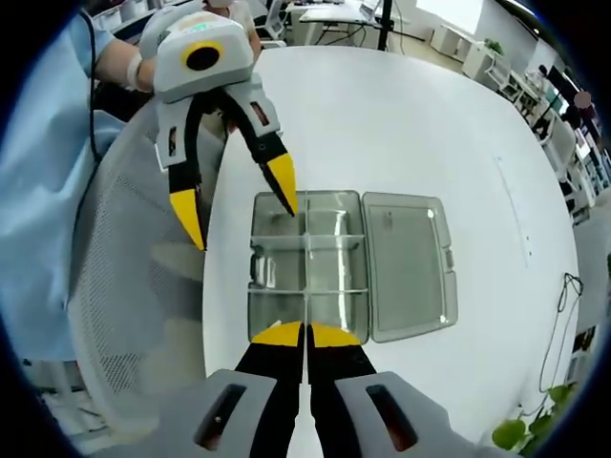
Q1. For the spot at pixel (382, 148) and the spot at pixel (175, 347), whose distance to the camera is larger? Answer in a sentence.
A1. Between the spot at pixel (382, 148) and the spot at pixel (175, 347), the greater distance from the camera belongs to the spot at pixel (382, 148).

Q2. I'm trying to figure out if the spot at pixel (442, 98) or the spot at pixel (143, 265) is closer to the camera. Which? Answer in a sentence.
A2. Between the spot at pixel (143, 265) and the spot at pixel (442, 98), the nearer to the camera turns out to be the spot at pixel (143, 265).

Q3. Farther one, the spot at pixel (429, 204) or the spot at pixel (376, 150)? Answer in a sentence.
A3. In terms of distance to the camera, between the spot at pixel (429, 204) and the spot at pixel (376, 150) the larger belongs to the spot at pixel (376, 150).

Q4. What's the distance from my viewpoint to the spot at pixel (314, 305)? Answer in a sentence.
A4. The spot at pixel (314, 305) is at a depth of 0.219 m.

